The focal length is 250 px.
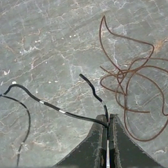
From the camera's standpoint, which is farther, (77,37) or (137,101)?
(77,37)

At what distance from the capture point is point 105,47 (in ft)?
1.22

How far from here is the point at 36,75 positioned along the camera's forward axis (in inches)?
15.89

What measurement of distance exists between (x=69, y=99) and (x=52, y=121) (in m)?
0.04

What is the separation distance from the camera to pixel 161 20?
0.35 metres

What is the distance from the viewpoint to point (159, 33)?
0.34 meters

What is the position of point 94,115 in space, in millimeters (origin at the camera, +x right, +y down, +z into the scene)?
(16, 44, 354)

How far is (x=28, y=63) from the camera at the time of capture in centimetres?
41.4

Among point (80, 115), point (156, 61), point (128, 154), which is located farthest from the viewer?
point (80, 115)

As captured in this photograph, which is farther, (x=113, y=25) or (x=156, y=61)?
(x=113, y=25)

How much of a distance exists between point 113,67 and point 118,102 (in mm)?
51

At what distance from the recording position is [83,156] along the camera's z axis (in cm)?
8.9

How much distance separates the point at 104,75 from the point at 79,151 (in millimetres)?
272

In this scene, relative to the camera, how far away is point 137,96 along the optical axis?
1.106ft

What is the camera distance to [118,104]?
1.132 feet

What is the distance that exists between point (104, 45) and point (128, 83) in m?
0.07

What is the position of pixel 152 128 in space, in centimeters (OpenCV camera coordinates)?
(9.0, 5.9, 32.0)

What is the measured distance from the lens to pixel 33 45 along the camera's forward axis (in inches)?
16.48

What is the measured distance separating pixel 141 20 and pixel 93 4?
82 mm

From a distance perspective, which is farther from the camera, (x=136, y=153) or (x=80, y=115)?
(x=80, y=115)

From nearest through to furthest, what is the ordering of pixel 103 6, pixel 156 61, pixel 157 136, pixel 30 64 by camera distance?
1. pixel 157 136
2. pixel 156 61
3. pixel 103 6
4. pixel 30 64

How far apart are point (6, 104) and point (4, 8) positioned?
0.17m

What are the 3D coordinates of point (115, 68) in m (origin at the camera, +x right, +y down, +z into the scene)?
(0.045, -0.021, 0.358)
